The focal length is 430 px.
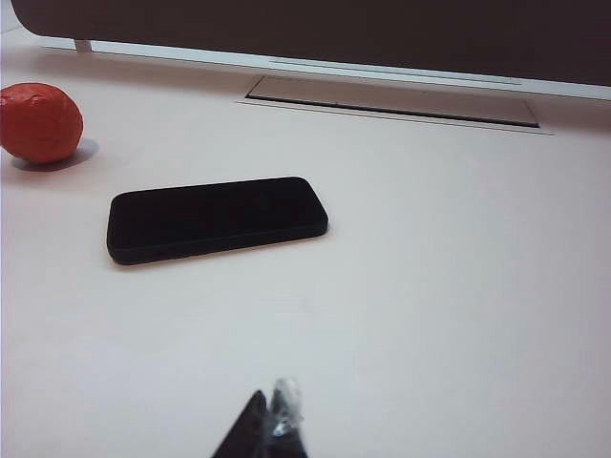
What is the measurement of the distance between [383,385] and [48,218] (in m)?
0.286

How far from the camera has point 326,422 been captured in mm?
218

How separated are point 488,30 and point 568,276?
0.410 metres

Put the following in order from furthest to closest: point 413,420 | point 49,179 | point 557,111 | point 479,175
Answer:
point 557,111
point 479,175
point 49,179
point 413,420

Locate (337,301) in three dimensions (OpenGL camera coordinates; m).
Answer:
(0.017, -0.049, -0.284)

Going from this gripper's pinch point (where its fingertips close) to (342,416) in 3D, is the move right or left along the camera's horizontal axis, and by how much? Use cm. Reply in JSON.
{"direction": "right", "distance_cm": 2.5}

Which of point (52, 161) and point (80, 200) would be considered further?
point (52, 161)

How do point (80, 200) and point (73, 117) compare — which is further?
point (73, 117)

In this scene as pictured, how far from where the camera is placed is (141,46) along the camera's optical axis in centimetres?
74.6

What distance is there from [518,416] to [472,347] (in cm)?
4.4

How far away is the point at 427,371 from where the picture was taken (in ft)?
0.802

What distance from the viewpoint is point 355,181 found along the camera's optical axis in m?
0.411

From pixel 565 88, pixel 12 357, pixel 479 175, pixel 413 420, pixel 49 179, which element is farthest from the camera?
pixel 565 88

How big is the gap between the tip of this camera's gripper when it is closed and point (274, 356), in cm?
15.8

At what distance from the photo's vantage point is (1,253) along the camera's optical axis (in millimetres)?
311

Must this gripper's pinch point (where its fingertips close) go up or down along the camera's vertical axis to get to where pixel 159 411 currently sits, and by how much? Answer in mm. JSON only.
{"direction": "down", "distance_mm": 56}

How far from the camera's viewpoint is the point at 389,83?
2.113 feet

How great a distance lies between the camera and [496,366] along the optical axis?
0.249 metres

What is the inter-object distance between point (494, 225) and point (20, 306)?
13.69 inches

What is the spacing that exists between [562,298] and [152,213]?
302mm

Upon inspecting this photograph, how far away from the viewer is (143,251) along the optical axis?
0.306 meters

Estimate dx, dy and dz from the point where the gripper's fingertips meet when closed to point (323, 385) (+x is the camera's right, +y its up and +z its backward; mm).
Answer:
(15, -48, -139)

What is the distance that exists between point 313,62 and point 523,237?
469 millimetres

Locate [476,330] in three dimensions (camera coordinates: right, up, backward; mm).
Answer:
(103, -64, -270)

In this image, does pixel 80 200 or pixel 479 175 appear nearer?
pixel 80 200

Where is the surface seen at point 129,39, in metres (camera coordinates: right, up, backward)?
(-0.282, 0.292, -0.679)

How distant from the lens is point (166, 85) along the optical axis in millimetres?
604
